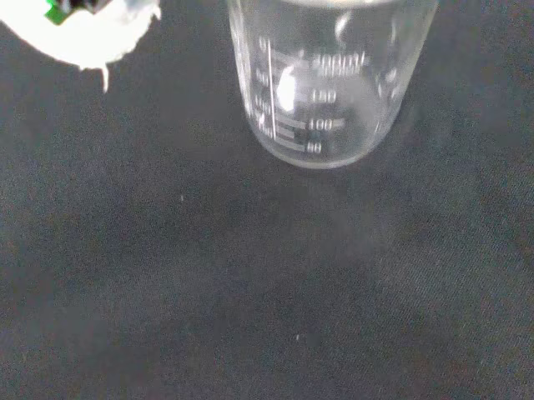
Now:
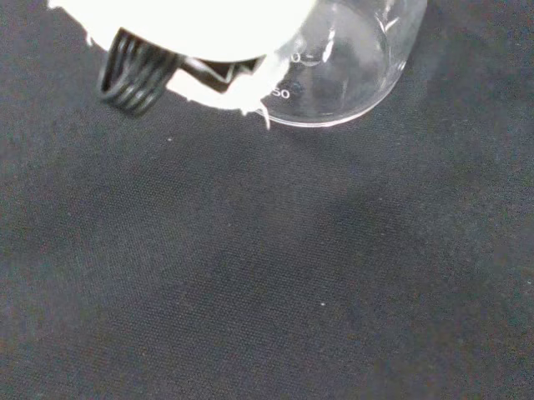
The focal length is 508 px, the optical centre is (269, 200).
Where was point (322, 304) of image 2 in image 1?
[295, 341]
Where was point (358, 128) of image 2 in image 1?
[331, 190]
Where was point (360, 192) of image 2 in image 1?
[331, 246]
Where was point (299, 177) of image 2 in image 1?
[280, 233]
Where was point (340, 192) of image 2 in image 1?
[314, 246]
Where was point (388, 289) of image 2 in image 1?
[348, 330]
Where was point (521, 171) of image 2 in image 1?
[464, 231]
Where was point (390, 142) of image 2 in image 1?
[357, 204]
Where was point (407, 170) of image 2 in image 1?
[370, 228]
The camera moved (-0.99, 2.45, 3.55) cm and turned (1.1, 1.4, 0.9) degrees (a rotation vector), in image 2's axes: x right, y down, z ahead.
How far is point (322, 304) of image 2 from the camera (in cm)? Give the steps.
Same point in image 1: (295, 341)
Lens distortion: small
Without the rotation = (295, 341) rotated by (-1.1, -1.4, -0.9) degrees = (285, 351)
Parallax in y = 351 - 304 = 47 px
Pixels from centre = 351 - 200 = 151 px
Depth = (focal length * move down - pixels from centre * move ahead) / parallax = (508 * 2.45 - 151 * 3.55) / 47 = (1244.6 - 536.05) / 47 = 708.55 / 47 = 15.1 cm
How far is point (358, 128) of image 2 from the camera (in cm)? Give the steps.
Same point in image 1: (331, 190)
Lens distortion: small
Without the rotation = (331, 190) rotated by (-1.1, -1.4, -0.9) degrees = (318, 199)
Parallax in y = 199 - 128 = 71 px
Pixels from centre = 199 - 200 = -1 px
Depth = (focal length * move down - pixels from centre * move ahead) / parallax = (508 * 2.45 - (-1) * 3.55) / 71 = (1244.6 - (-3.55)) / 71 = 1248.15 / 71 = 17.6 cm
